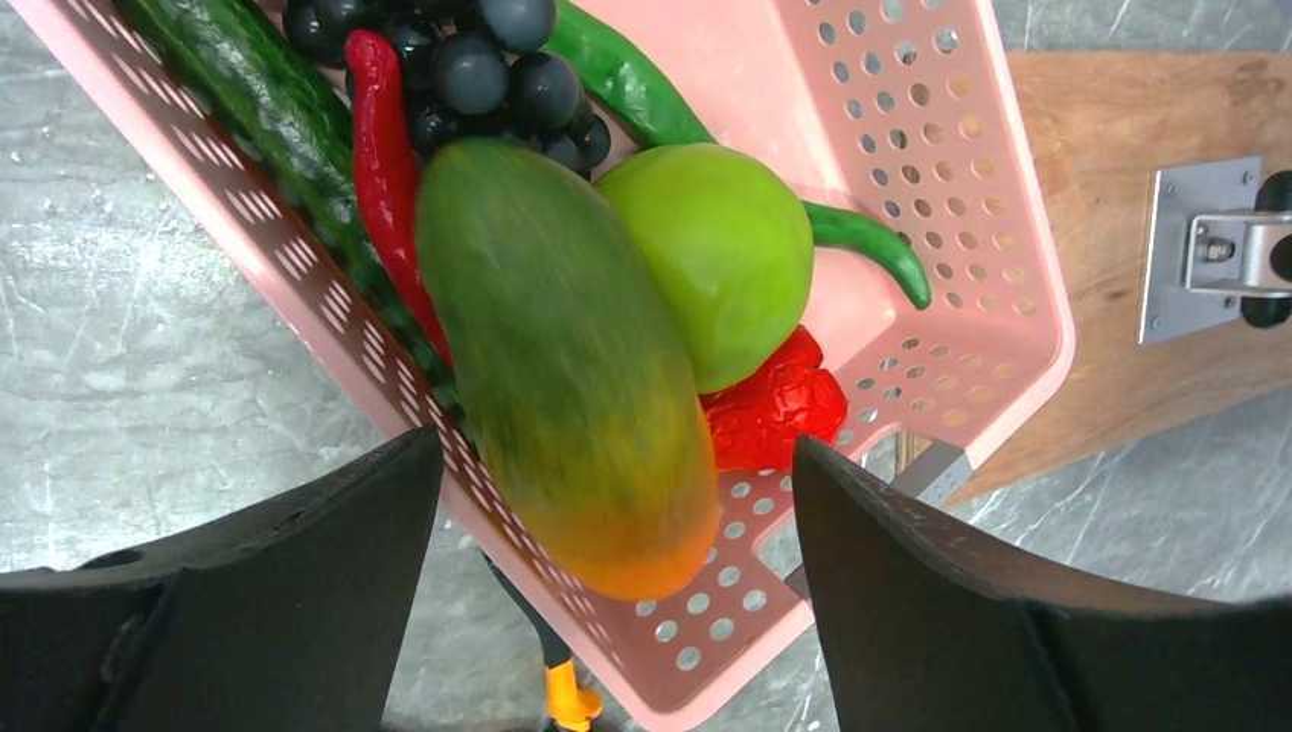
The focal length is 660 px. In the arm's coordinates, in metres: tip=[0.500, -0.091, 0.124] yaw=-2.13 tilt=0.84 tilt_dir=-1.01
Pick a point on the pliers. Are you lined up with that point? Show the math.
Pliers: pixel (569, 694)
Going straight down, the gripper lands at: (617, 447)
Gap right in the image ≈ 0.022 m, after correcting for the viewing angle (in raw pixels, the point is left of the landing spot)
Gap up in the image ≈ -0.133 m
Image right, in the arm's axes = (cos(yaw), sin(yaw)) = (cos(-2.13), sin(-2.13)) = (-0.531, -0.848)
Image up, in the arm's axes = (-sin(yaw), cos(yaw)) = (0.848, -0.531)
Move = gap right · image right + gap up · image up = 0.022 · (-0.531, -0.848) + (-0.133) · (0.848, -0.531) = (-0.124, 0.052) m
New position = tip + move = (0.500, -0.091) + (-0.124, 0.052) = (0.376, -0.039) m
Distance to move = √((-0.124)² + 0.052²) = 0.134 m
Lined up (within 0.02 m)? 0.134 ≥ 0.02, so no
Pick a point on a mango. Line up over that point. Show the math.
Mango: pixel (564, 366)
Going straight down, the gripper lands at: (617, 447)
Gap right in the image ≈ -0.014 m
Gap up in the image ≈ 0.019 m
Image right, in the arm's axes = (cos(yaw), sin(yaw)) = (cos(-2.13), sin(-2.13)) = (-0.531, -0.848)
Image up, in the arm's axes = (-sin(yaw), cos(yaw)) = (0.848, -0.531)
Move = gap right · image right + gap up · image up = -0.014 · (-0.531, -0.848) + 0.019 · (0.848, -0.531) = (0.024, 0.002) m
New position = tip + move = (0.500, -0.091) + (0.024, 0.002) = (0.524, -0.089) m
Distance to move = √(0.024² + 0.002²) = 0.024 m
Lined up to begin with (within 0.02 m)? 0.024 ≥ 0.02, so no
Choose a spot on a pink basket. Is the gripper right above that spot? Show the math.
Pink basket: pixel (943, 183)
Going straight down, the gripper lands at: (617, 447)
Gap right in the image ≈ 0.151 m
Gap up in the image ≈ 0.072 m
Image right, in the arm's axes = (cos(yaw), sin(yaw)) = (cos(-2.13), sin(-2.13)) = (-0.531, -0.848)
Image up, in the arm's axes = (-sin(yaw), cos(yaw)) = (0.848, -0.531)
Move = gap right · image right + gap up · image up = 0.151 · (-0.531, -0.848) + 0.072 · (0.848, -0.531) = (-0.019, -0.166) m
New position = tip + move = (0.500, -0.091) + (-0.019, -0.166) = (0.481, -0.257) m
Distance to move = √((-0.019)² + (-0.166)²) = 0.167 m
Lined up (within 0.02 m)? 0.167 ≥ 0.02, so no
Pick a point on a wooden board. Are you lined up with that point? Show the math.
Wooden board: pixel (1129, 138)
Going straight down, the gripper lands at: (617, 447)
Gap right in the image ≈ 0.327 m
Gap up in the image ≈ 0.111 m
Image right, in the arm's axes = (cos(yaw), sin(yaw)) = (cos(-2.13), sin(-2.13)) = (-0.531, -0.848)
Image up, in the arm's axes = (-sin(yaw), cos(yaw)) = (0.848, -0.531)
Move = gap right · image right + gap up · image up = 0.327 · (-0.531, -0.848) + 0.111 · (0.848, -0.531) = (-0.080, -0.336) m
New position = tip + move = (0.500, -0.091) + (-0.080, -0.336) = (0.420, -0.427) m
Distance to move = √((-0.080)² + (-0.336)²) = 0.345 m
Lined up (within 0.02 m)? 0.345 ≥ 0.02, so no
